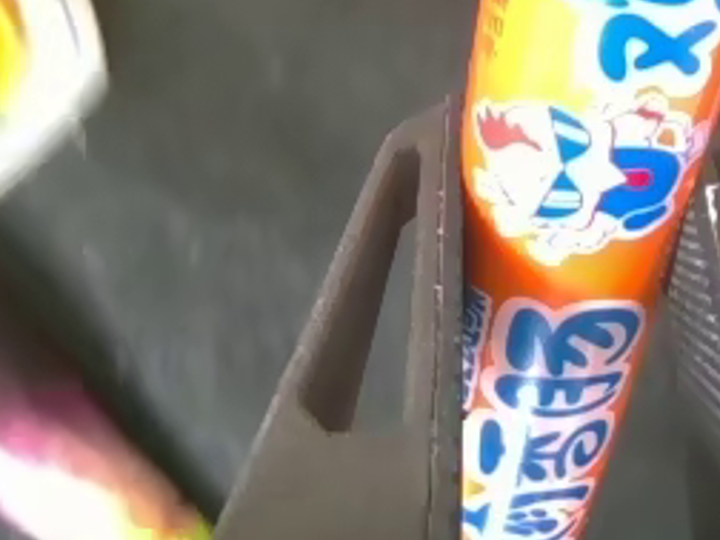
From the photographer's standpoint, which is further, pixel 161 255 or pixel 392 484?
pixel 161 255

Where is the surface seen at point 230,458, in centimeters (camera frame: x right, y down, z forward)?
(-3.8, 5.6, 29.4)

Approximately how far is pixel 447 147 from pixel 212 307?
168 mm

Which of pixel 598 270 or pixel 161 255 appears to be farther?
pixel 161 255

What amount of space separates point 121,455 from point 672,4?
234 millimetres

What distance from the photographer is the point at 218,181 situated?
0.827ft

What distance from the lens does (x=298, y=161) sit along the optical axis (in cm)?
24.3

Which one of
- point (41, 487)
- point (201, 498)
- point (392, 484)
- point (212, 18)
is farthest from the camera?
point (201, 498)

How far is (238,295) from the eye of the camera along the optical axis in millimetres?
267

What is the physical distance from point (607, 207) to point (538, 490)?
4.6cm

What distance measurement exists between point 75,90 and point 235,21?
41 mm

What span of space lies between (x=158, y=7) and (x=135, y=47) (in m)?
0.01

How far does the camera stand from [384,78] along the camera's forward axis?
0.23 meters

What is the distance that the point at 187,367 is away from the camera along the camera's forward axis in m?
0.28

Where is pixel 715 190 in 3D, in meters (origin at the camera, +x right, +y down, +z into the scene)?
(0.040, -0.009, 0.100)

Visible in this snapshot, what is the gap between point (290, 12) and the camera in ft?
0.74

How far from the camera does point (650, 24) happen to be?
84 mm

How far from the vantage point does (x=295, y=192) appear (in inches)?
9.72

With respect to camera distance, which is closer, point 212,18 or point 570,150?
point 570,150

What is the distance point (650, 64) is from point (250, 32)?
15.8cm

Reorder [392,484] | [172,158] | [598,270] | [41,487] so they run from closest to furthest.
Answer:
[392,484] < [598,270] < [172,158] < [41,487]

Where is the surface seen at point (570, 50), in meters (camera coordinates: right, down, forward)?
(0.021, -0.022, 0.088)

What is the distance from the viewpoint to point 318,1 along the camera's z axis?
0.22m
